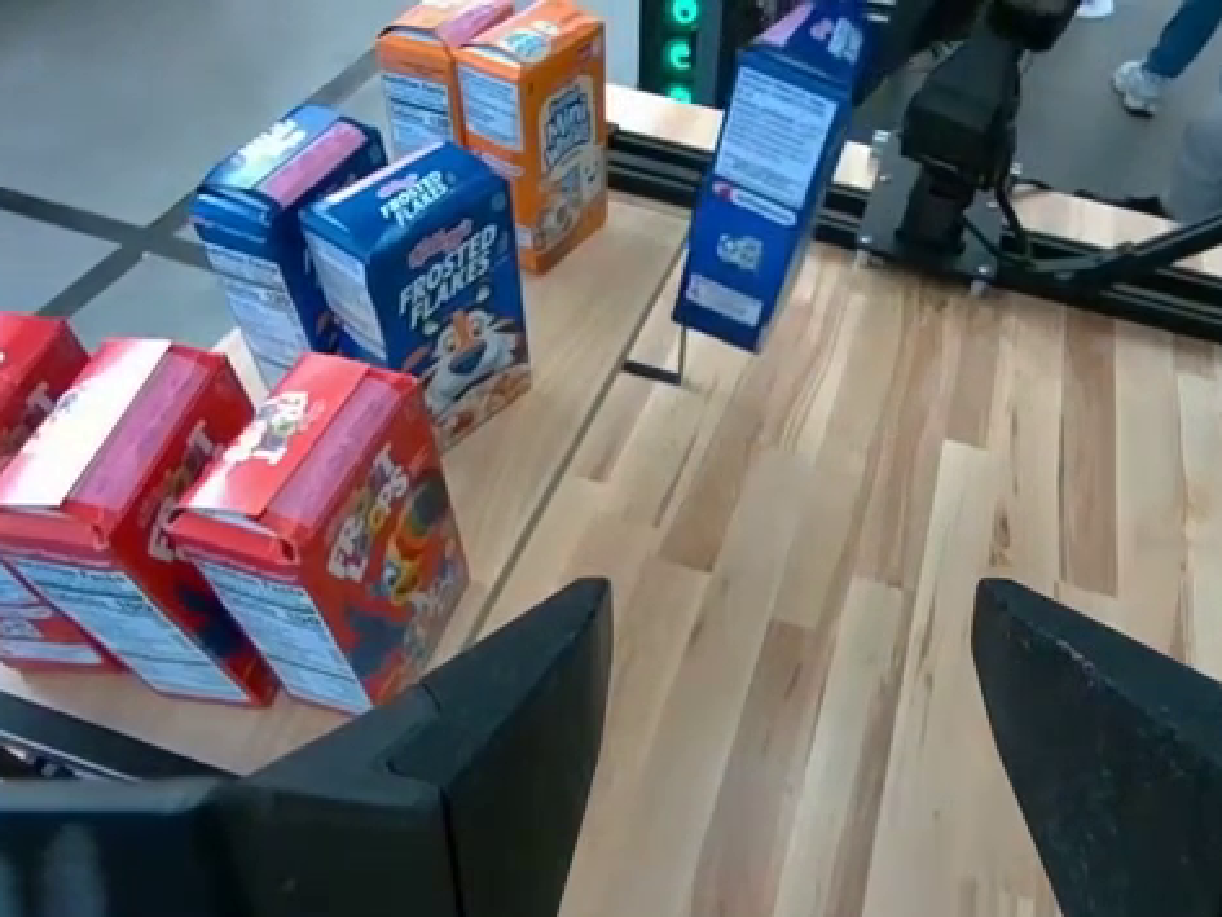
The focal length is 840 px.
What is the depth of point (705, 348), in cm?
68.1
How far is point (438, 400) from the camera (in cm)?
37.7
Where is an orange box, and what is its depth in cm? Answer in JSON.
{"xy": [534, 63], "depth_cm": 40.3}
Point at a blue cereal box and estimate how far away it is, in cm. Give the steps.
Pixel: (317, 151)
Edges: (246, 343), (308, 108)
Apparent size = √((308 - 246)² + (343 - 108)²) = 243 px
Actual size ≈ 10.4 cm
Depth = focal length · actual size / apparent size = 840 · 10.4 / 243 = 36.0 cm
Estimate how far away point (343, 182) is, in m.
0.341
